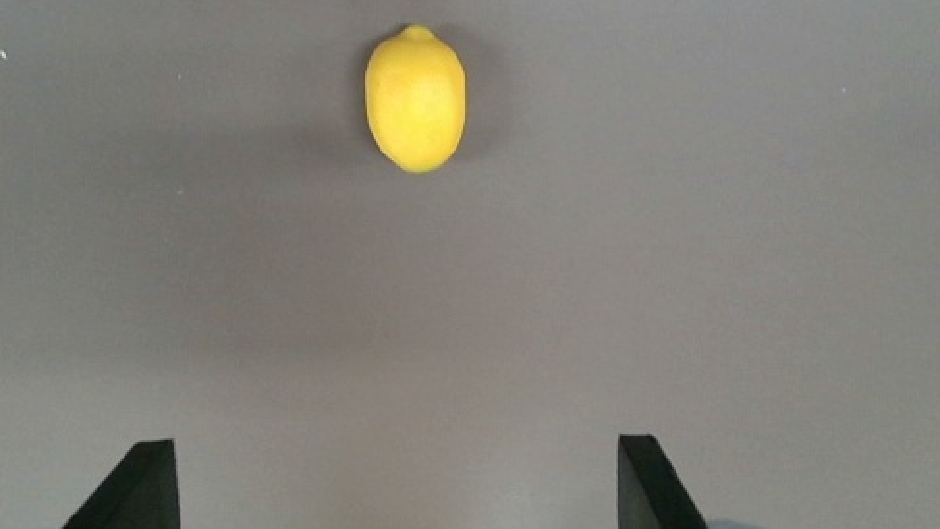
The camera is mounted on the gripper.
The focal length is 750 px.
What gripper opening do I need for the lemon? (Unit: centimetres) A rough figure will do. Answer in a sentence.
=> My estimate is 6 cm.
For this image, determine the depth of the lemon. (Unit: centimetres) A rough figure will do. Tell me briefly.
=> 45 cm or so.
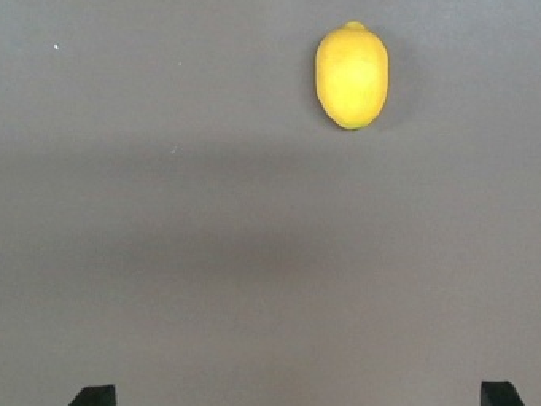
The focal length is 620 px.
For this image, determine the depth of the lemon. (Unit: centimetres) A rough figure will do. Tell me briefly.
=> 51 cm or so.
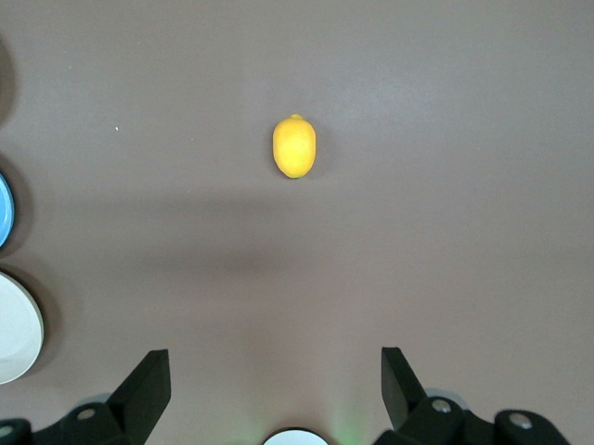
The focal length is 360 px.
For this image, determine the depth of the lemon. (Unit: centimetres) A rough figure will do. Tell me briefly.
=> 50 cm or so.
